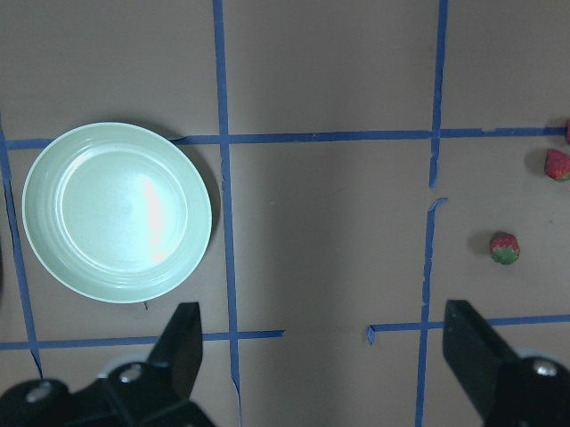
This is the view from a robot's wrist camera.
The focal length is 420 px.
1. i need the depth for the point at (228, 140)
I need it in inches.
18.0
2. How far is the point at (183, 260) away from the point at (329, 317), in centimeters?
18.9
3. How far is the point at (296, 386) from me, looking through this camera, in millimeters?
532
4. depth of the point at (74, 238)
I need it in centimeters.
46.3
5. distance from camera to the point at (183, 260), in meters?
0.470
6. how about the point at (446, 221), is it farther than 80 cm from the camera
no
